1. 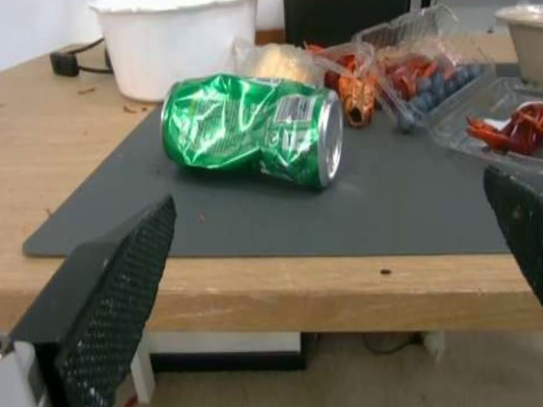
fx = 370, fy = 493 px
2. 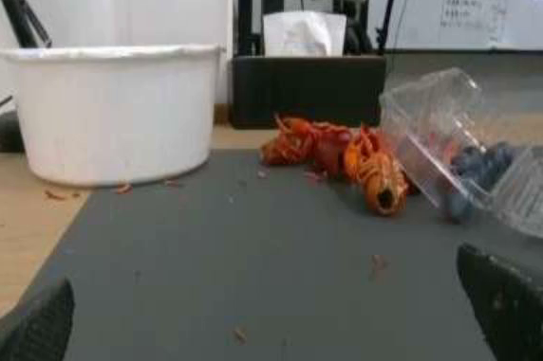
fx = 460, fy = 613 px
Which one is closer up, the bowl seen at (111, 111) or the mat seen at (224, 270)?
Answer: The mat
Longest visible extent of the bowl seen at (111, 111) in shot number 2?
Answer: About 181 mm
